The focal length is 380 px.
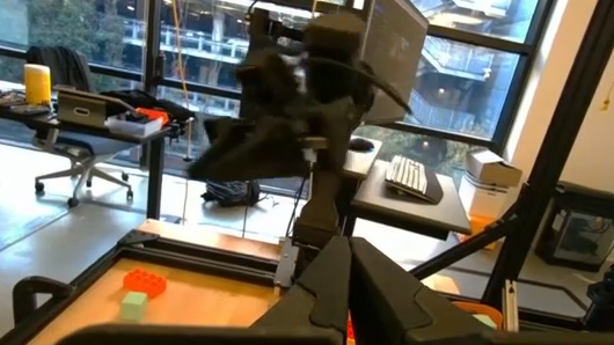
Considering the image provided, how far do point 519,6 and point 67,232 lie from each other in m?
3.976

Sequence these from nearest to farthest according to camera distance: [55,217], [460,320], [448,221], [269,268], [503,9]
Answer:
1. [460,320]
2. [269,268]
3. [448,221]
4. [55,217]
5. [503,9]

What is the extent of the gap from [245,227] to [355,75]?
7.908 feet

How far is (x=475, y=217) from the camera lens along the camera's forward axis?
3288 mm

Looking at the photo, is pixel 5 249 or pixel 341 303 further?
pixel 5 249

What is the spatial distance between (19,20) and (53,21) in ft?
1.025

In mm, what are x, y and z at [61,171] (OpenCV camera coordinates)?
(-1937, -2, 2976)

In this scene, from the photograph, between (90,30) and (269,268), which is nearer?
(269,268)

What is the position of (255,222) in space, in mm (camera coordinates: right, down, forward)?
(-397, 393, 2895)

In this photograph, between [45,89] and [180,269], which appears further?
[45,89]

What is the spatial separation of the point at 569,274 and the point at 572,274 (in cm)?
3.8

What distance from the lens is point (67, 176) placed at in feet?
9.687

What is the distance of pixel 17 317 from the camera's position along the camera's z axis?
1.844ft

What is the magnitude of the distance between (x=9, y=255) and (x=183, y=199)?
1191 mm

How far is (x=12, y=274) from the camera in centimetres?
191.2

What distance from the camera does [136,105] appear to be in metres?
2.257

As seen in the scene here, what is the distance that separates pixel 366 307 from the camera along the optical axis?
0.078 meters

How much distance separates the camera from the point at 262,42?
1182 millimetres

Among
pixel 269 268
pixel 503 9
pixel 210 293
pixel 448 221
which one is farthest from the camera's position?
pixel 503 9

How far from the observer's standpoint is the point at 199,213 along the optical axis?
2.877 m

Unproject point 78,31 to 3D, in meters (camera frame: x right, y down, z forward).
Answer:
(-2.061, -1.266, 3.438)

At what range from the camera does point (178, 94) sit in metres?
3.541

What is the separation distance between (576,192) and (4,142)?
204.76 inches
